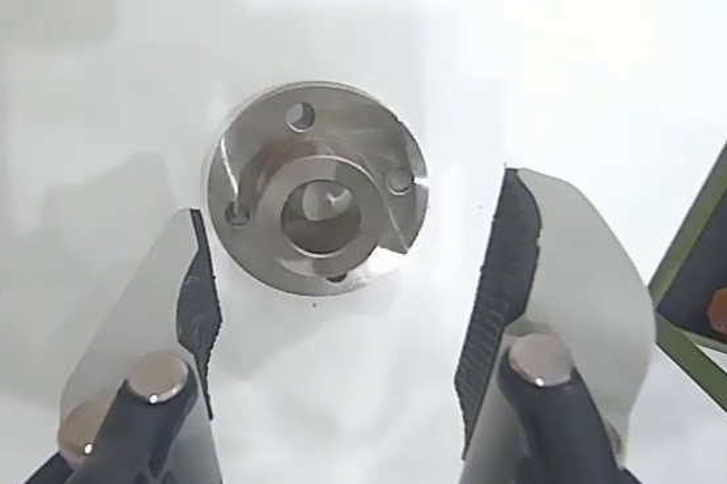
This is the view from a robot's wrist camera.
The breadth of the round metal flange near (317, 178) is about 0.055 m.
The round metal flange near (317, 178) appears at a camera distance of 0.154 m.
